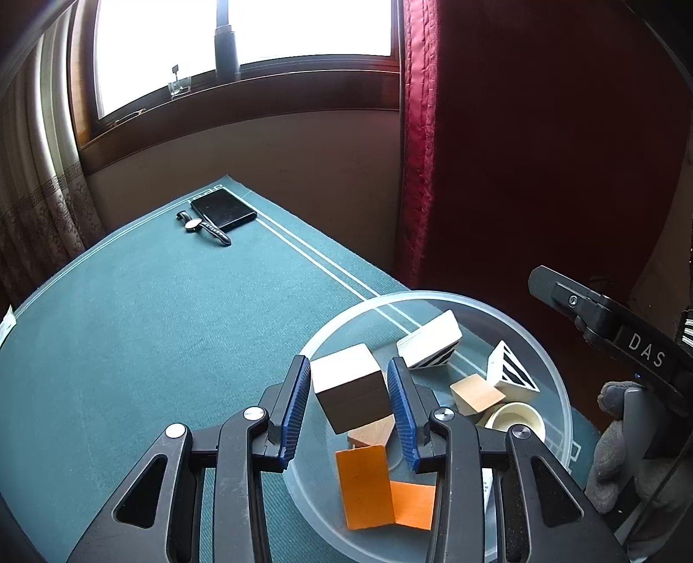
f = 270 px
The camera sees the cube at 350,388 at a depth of 101 millimeters.
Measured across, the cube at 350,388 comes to 28 millimeters.
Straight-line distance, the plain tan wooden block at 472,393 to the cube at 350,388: 128 millimeters.
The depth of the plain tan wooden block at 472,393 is 178 millimeters.
